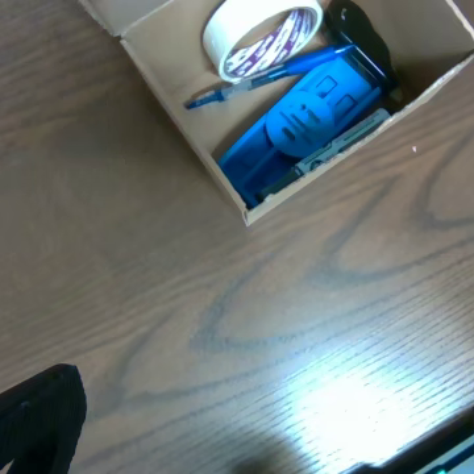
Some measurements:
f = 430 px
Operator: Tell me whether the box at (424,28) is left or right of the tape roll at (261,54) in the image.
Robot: right
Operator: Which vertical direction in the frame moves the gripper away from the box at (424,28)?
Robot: down
